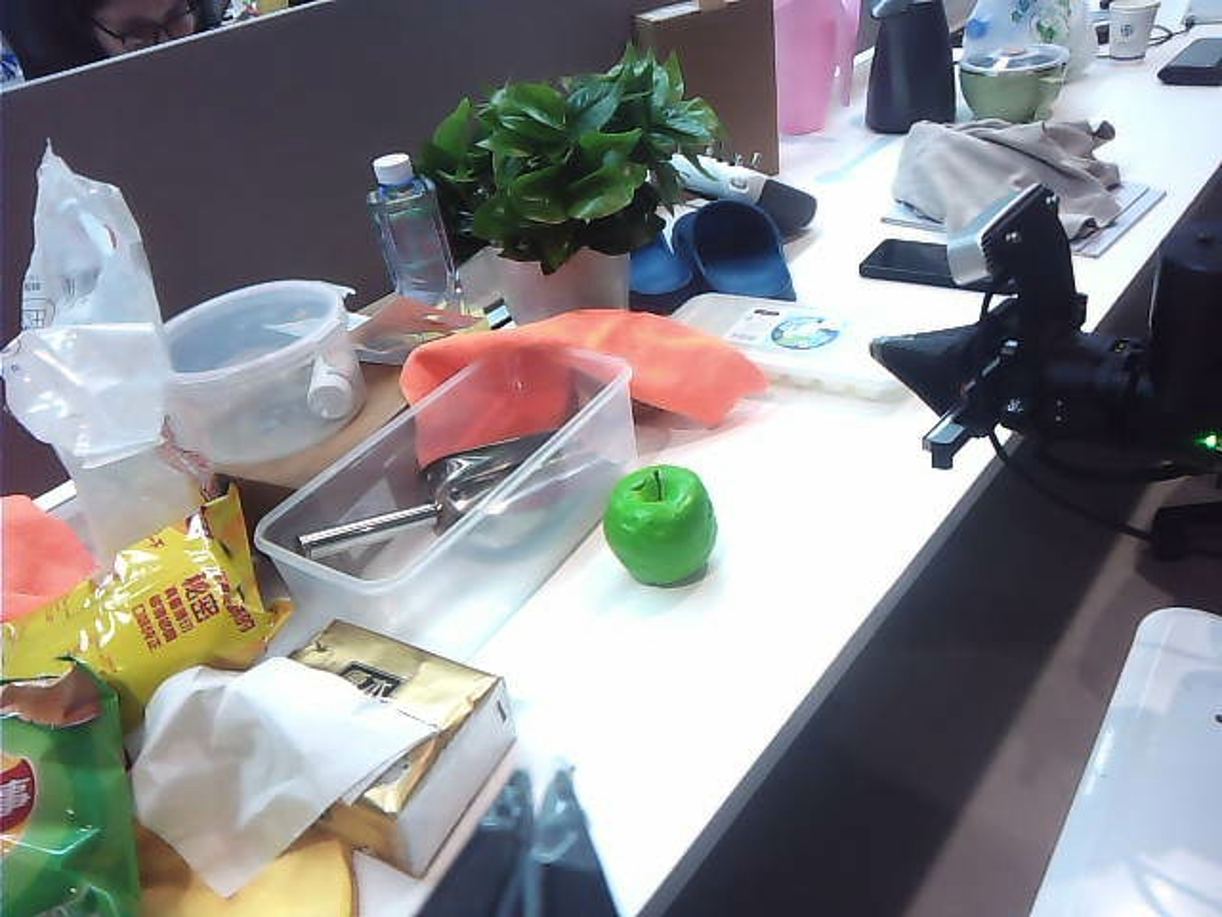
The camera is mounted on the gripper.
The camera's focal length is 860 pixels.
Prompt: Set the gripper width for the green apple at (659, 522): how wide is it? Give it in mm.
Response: Just about 78mm.

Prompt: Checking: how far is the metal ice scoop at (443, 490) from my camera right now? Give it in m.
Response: Roughly 0.673m from the viewpoint.

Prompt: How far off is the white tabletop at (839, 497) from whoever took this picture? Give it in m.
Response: Its depth is about 0.670m.

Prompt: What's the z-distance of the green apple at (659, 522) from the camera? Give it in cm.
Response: Its depth is about 57.3cm.

